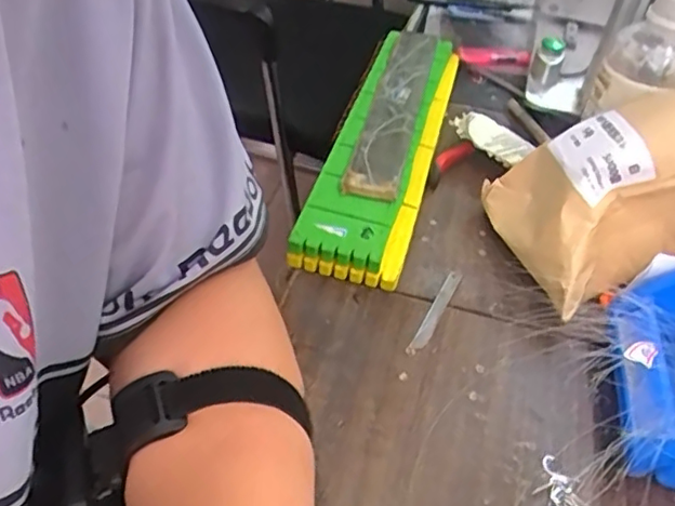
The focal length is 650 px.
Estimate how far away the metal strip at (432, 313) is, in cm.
43.9
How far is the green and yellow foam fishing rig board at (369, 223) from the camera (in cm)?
57.2
